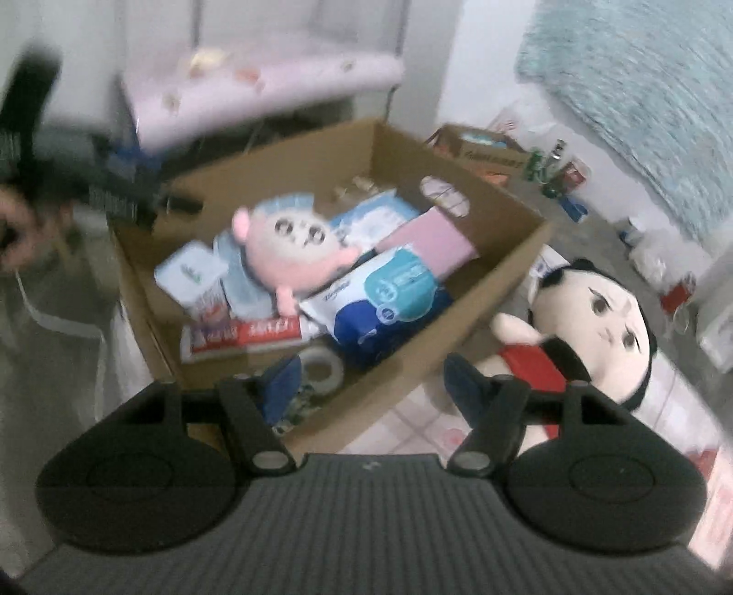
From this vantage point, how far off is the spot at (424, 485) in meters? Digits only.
0.050
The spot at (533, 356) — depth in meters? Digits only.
0.256
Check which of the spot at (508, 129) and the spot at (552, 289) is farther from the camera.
spot at (508, 129)
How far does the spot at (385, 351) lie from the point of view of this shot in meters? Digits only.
0.303
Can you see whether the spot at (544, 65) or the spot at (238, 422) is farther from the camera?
spot at (544, 65)
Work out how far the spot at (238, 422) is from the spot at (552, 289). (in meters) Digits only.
0.301
